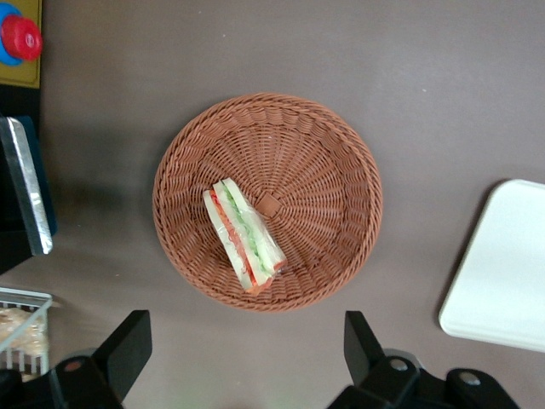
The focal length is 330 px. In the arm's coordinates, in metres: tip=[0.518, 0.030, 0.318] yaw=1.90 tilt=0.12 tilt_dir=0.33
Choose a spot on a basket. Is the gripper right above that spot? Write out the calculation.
Basket: pixel (324, 153)
Going straight down, the gripper lands at: (264, 185)
Error right in the image ~ 0.081 m
Error up in the image ~ 0.042 m
Image right, in the arm's axes = (cos(yaw), sin(yaw)) = (cos(1.90), sin(1.90)) = (-0.323, 0.946)
Image up, in the arm's axes = (-sin(yaw), cos(yaw)) = (-0.946, -0.323)
Move = error right * image right + error up * image up = 0.081 * (-0.323, 0.946) + 0.042 * (-0.946, -0.323) = (-0.066, 0.063) m
Goal = tip + move = (0.518, 0.030) + (-0.066, 0.063) = (0.452, 0.093) m
Distance to move = sqrt((-0.066)**2 + 0.063**2) = 0.091 m
Lined up (within 0.02 m)? 0.091 >= 0.02, so no
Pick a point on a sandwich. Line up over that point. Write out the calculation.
Sandwich: pixel (244, 234)
Going straight down, the gripper lands at: (264, 185)
Error right in the image ~ -0.023 m
Error up in the image ~ -0.046 m
Image right, in the arm's axes = (cos(yaw), sin(yaw)) = (cos(1.90), sin(1.90)) = (-0.323, 0.946)
Image up, in the arm's axes = (-sin(yaw), cos(yaw)) = (-0.946, -0.323)
Move = error right * image right + error up * image up = -0.023 * (-0.323, 0.946) + (-0.046) * (-0.946, -0.323) = (0.051, -0.007) m
Goal = tip + move = (0.518, 0.030) + (0.051, -0.007) = (0.569, 0.023) m
Distance to move = sqrt(0.051**2 + (-0.007)**2) = 0.051 m
Lined up to begin with (within 0.02 m)? 0.051 >= 0.02, so no
